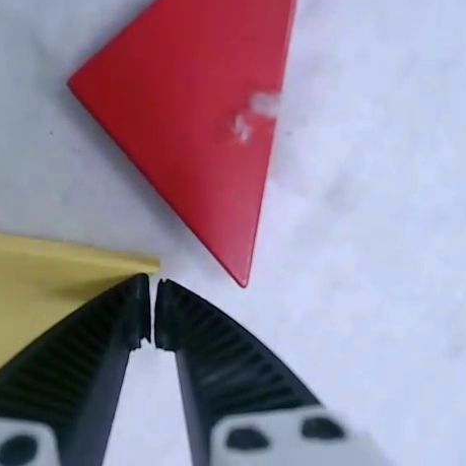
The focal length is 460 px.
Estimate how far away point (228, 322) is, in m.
0.104
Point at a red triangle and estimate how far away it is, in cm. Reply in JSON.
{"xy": [183, 89], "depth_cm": 10.0}
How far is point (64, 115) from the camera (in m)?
0.108
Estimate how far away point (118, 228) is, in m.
0.118
